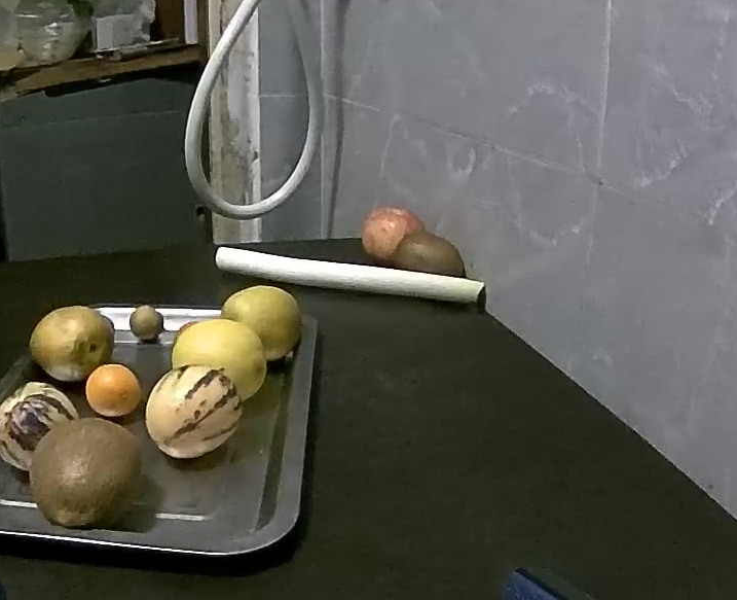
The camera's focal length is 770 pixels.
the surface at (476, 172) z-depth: 27.1 in.
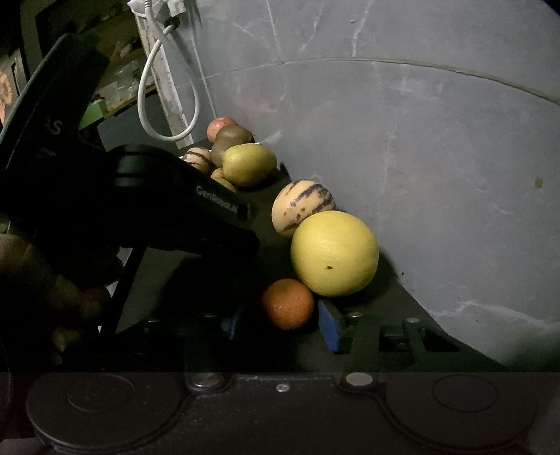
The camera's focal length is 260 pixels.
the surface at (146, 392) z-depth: 1.8 in.
